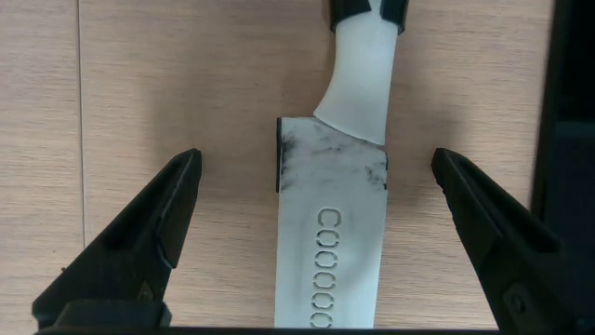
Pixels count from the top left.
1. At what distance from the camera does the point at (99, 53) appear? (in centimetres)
16 centimeters.
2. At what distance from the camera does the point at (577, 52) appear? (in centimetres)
14 centimeters.
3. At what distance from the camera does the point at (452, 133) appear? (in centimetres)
15 centimeters.
